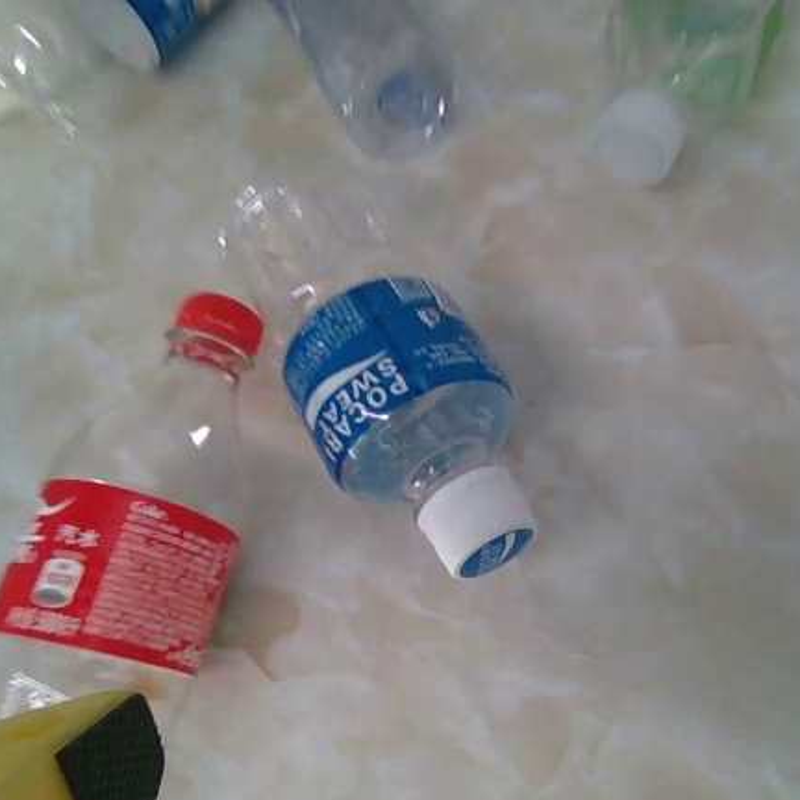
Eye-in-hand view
**Suppose a light puff of air blows the red cap at (x=221, y=315) slightly toward the camera's left. Do the red cap at (x=221, y=315) and the blue-capped bottle at (x=402, y=397) end up closer together or further apart?**
further apart

**If the white cap at (x=480, y=523) were laid flat and centered on top of the blue-capped bottle at (x=402, y=397), would it overhang the edges?**
no

**Which one could be packed into the other's tight-fitting case, the white cap at (x=480, y=523) or the blue-capped bottle at (x=402, y=397)?**
the white cap

**As the camera sees it, on which side, left or right, is the white cap at (x=480, y=523) free to be touched without a sideways swipe also catching the red cap at (x=221, y=315)?**
right

